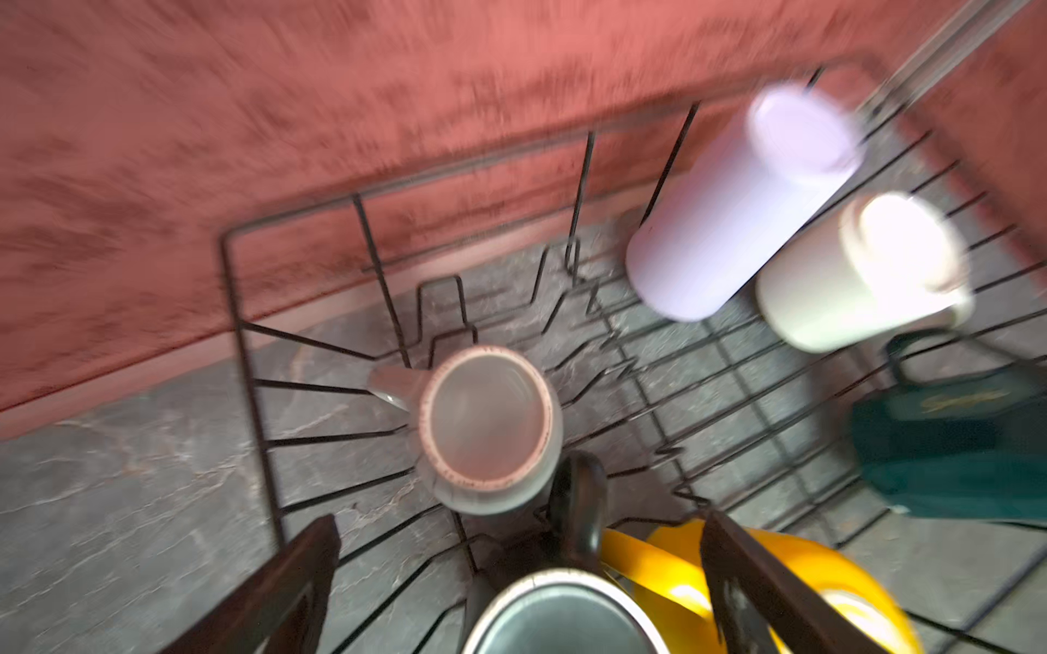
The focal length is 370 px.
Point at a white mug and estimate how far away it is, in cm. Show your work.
Pixel: (481, 405)
Edge pixels: (445, 361), (526, 501)
Apparent size = sqrt((526 - 445)^2 + (501 - 361)^2) = 162 px
Physical size ≈ 6.1 cm
Depth = focal length * physical size / apparent size = 370 * 6.1 / 162 = 13.9 cm
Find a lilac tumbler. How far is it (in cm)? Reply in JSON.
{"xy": [783, 155], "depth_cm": 17.8}
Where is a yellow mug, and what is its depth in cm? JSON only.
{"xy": [660, 564], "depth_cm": 15.5}
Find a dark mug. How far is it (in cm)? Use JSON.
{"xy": [543, 603], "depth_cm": 13.0}
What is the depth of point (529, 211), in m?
0.324
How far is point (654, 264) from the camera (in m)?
0.265
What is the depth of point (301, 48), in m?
0.151
